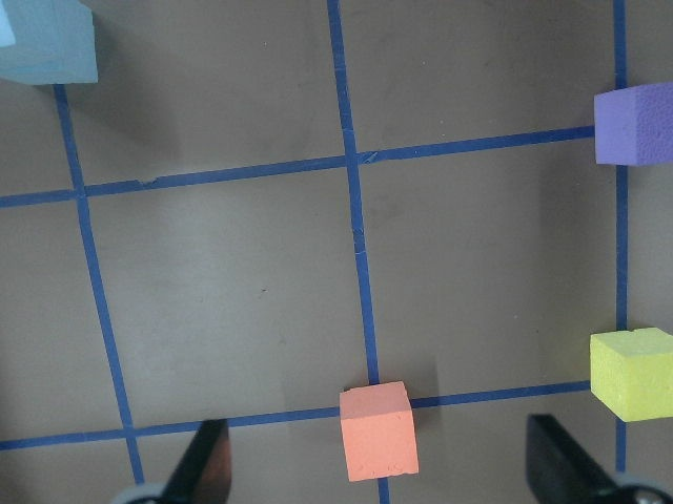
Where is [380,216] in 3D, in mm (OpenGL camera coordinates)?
(37, 32, -437)

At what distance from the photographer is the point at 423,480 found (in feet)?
1.601

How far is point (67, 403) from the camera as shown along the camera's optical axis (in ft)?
1.558

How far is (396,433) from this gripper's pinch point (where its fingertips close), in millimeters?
271

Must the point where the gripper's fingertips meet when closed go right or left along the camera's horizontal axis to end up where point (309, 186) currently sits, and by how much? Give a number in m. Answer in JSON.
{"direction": "left", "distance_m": 0.037}

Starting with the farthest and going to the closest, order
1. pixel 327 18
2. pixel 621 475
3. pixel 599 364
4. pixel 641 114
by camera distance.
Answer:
pixel 621 475 > pixel 599 364 > pixel 327 18 > pixel 641 114

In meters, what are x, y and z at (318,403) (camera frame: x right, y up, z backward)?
(-0.020, -0.147, -0.473)

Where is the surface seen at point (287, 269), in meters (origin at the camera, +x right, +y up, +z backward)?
(-0.047, -0.016, -0.447)

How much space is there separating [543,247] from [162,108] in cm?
35.7

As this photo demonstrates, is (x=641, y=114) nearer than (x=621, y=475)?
Yes

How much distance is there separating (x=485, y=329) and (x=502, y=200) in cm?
12.1

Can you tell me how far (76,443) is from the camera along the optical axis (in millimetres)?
483

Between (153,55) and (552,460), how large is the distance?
16.51 inches

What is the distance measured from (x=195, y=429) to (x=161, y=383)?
5.7 cm

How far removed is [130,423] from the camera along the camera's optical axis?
18.83 inches

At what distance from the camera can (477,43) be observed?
1.341 feet

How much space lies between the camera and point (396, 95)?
0.417 m

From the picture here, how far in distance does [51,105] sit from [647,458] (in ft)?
2.129

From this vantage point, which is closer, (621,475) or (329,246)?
(329,246)

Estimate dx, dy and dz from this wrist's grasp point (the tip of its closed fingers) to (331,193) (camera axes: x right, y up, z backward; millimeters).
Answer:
(-18, 109, -274)

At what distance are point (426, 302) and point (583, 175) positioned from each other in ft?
0.582

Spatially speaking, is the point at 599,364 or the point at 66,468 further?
the point at 66,468

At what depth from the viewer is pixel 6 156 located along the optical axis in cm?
43.0

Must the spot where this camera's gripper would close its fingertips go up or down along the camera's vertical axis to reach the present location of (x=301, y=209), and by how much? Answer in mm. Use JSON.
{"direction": "up", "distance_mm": 96}

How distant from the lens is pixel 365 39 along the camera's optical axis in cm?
40.9

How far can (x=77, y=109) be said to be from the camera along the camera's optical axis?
1.384 ft

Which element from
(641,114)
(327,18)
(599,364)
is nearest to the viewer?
(641,114)
